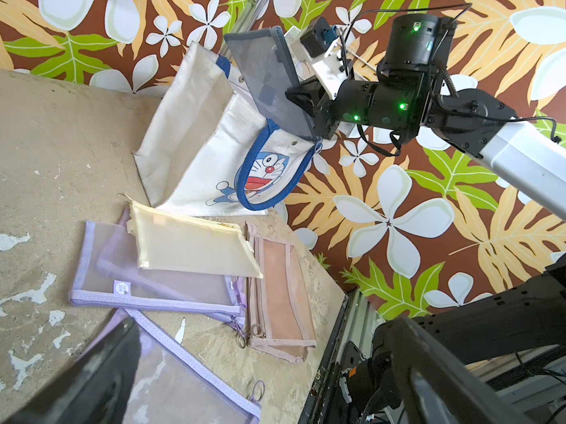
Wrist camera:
<question>Tell me the sideways offset of the canvas bag at x=193, y=145 relative to the end effector. Report lengths in cm.</question>
<answer>11.9 cm to the left</answer>
<question>Ignoring left-right and up-down, how far ahead of the fingers along the tool axis is the canvas bag at x=193, y=145 (cm)?</question>
<answer>around 35.0 cm</answer>
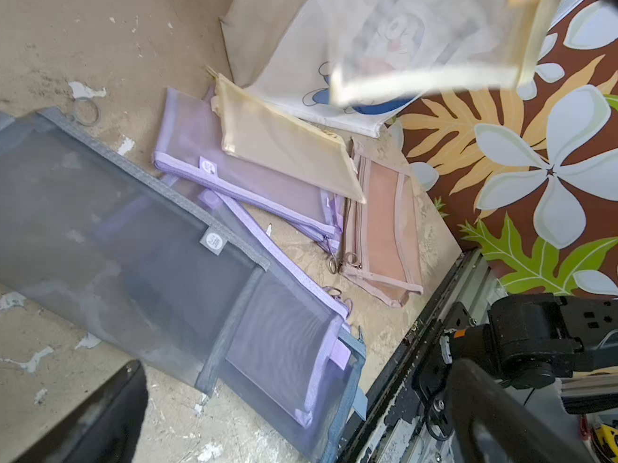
<question>Tell me the sideways offset of the grey pouch at x=85, y=225 relative to the end effector. Report lengths in cm.</question>
<answer>16.5 cm to the left</answer>
<question>Ignoring left-right and up-down, how far ahead of the fingers along the tool axis is the grey pouch at x=85, y=225 (cm)?</question>
<answer>around 14.7 cm</answer>
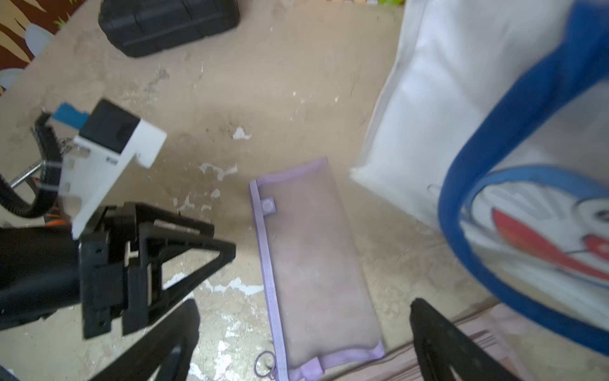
<question>Tell me the sideways offset of the pouch at x=316, y=264 relative to the end effector. Report lengths in cm.</question>
<answer>1.5 cm to the right</answer>
<question>Ignoring left-right and up-down, how far ahead of the fingers along the tool axis is the canvas bag at x=428, y=115 (cm)?</question>
<answer>around 9.0 cm</answer>
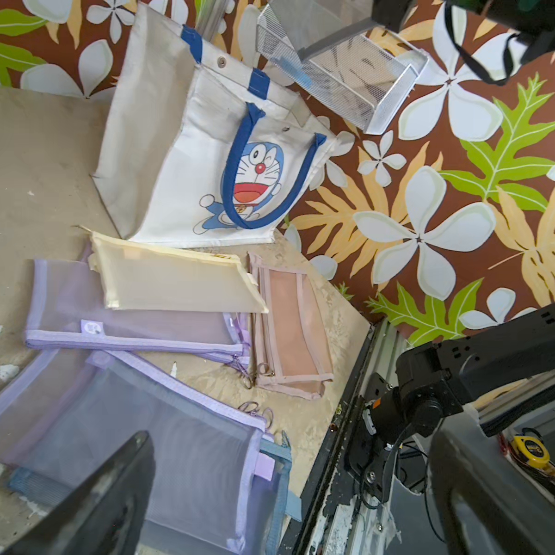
<question>Tell me the sideways offset of the canvas bag at x=179, y=168 relative to the end effector. Report lengths in cm.</question>
<answer>14.2 cm to the left</answer>
<question>Ignoring left-right and up-down, how far ahead of the fingers along the tool axis is the canvas bag at x=179, y=168 (cm)?</question>
<answer>around 33.9 cm</answer>
